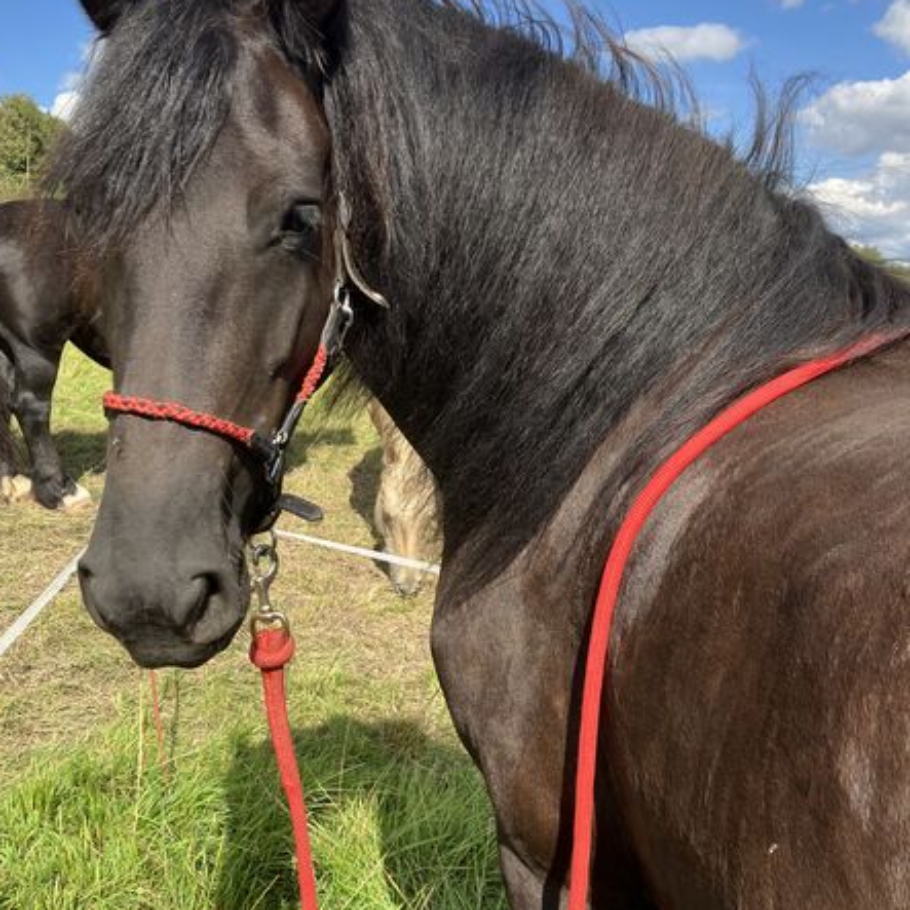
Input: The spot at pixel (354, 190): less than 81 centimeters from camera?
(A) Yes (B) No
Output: B
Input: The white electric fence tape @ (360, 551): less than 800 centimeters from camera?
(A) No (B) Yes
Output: B
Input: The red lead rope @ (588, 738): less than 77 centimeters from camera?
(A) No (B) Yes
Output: A
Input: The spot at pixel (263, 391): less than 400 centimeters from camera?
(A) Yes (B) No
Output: A
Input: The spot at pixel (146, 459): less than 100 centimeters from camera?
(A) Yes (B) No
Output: B
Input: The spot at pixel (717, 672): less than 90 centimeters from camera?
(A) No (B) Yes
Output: A
